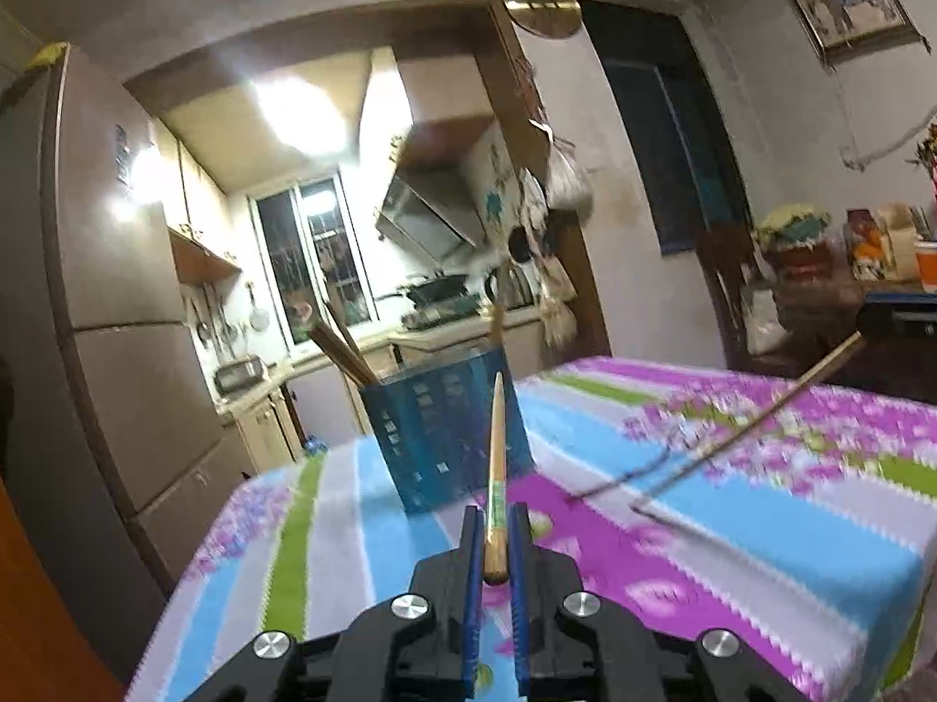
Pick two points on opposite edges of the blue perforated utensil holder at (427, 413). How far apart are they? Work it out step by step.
True size ≈ 14.3 cm
Edges: (427, 359), (475, 493)
Size in pixels = √((475 - 427)² + (493 - 359)²) = 142 px
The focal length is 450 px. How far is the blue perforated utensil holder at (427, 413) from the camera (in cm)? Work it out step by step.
Depth = focal length · true size / size in pixels = 450 · 14.3 / 142 = 45.3 cm
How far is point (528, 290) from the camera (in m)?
1.860
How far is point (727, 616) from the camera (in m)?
0.204
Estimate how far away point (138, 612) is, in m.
0.600
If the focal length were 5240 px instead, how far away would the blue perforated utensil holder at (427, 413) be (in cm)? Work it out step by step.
Depth = focal length · true size / size in pixels = 5240 · 14.3 / 142 = 527.7 cm
